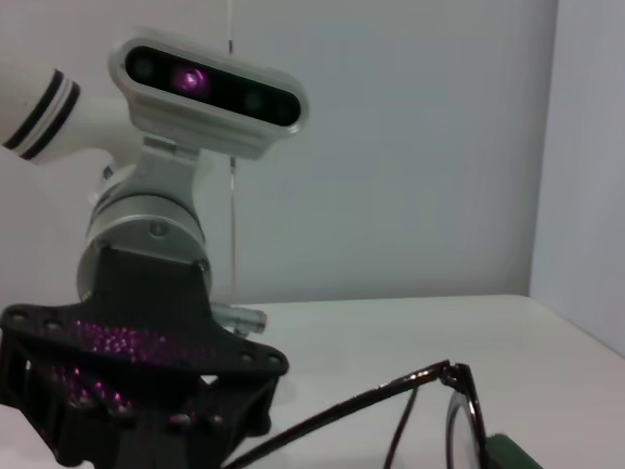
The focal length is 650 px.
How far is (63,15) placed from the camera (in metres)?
0.66

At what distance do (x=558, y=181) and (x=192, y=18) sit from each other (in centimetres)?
46.0

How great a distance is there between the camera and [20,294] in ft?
2.35

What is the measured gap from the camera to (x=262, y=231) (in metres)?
0.77

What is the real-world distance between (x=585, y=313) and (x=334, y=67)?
395 mm

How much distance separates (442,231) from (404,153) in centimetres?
11.7

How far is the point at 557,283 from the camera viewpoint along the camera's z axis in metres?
0.80

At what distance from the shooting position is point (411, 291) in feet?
2.77

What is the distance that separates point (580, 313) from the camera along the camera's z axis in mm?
753

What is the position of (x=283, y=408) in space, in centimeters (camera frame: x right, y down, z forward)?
(-2.4, 14.4, 54.6)

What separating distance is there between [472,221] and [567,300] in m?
0.15

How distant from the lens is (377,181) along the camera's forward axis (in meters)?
0.79

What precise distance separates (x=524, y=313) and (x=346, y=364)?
10.80 inches

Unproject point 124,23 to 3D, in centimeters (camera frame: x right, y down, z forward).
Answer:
(-19.2, -21.5, 67.1)

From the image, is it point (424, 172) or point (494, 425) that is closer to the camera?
point (494, 425)

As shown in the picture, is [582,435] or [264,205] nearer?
[582,435]

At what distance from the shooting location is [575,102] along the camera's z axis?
0.75m

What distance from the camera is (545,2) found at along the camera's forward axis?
780 millimetres

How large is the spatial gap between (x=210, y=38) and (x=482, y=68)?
32.2 centimetres

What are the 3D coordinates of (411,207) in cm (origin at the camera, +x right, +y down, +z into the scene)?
(12.2, -3.4, 81.3)
